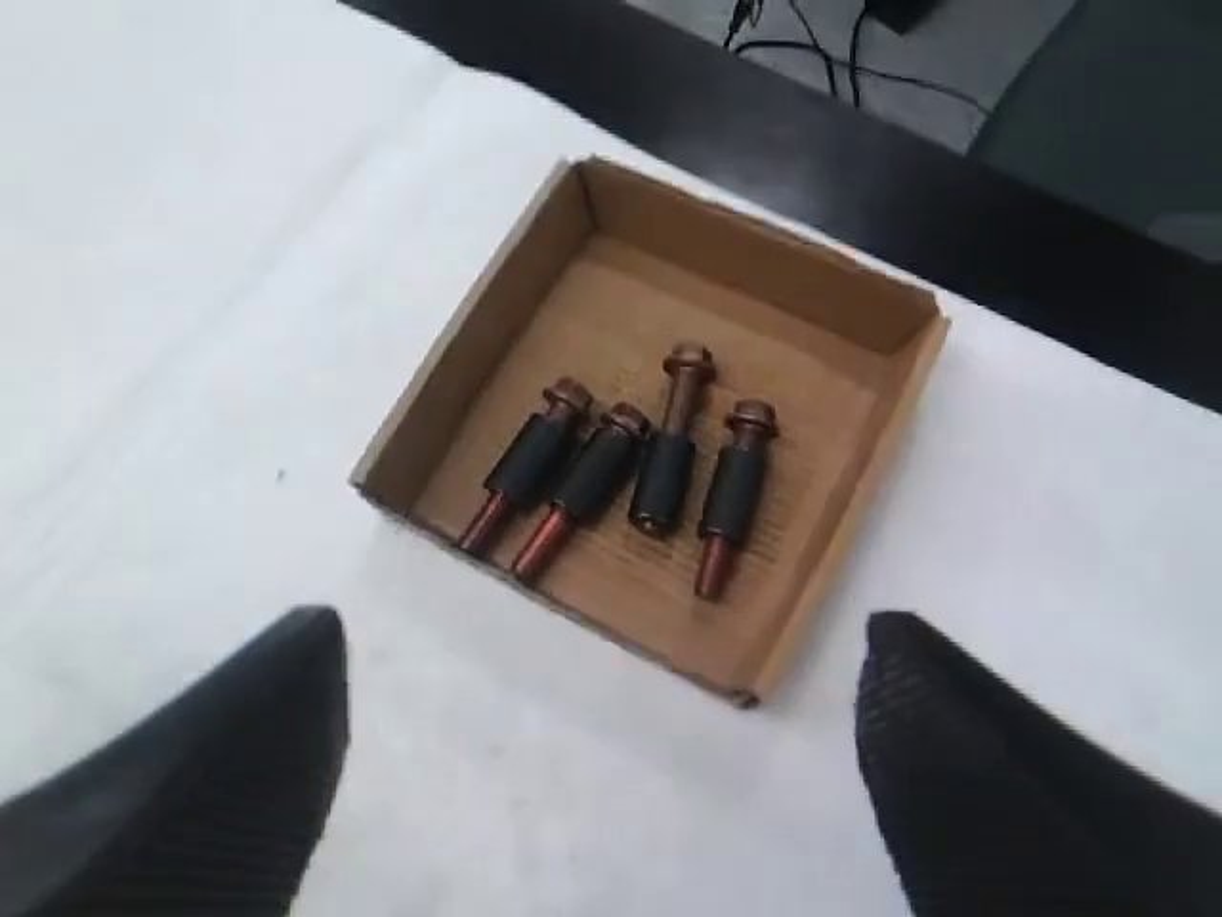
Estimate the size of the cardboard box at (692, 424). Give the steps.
True size ≈ 15.8 cm
Opposite edges: (463, 304), (863, 515)
Size in pixels = √((863 - 463)² + (515 - 304)²) = 452 px
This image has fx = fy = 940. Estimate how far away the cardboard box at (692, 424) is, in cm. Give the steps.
Depth = focal length × true size / size in pixels = 940 × 15.8 / 452 = 32.9 cm
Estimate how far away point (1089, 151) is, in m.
0.751
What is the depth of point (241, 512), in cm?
35.7
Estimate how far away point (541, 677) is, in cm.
33.0
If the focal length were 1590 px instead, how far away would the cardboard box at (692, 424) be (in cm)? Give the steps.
Depth = focal length × true size / size in pixels = 1590 × 15.8 / 452 = 55.6 cm
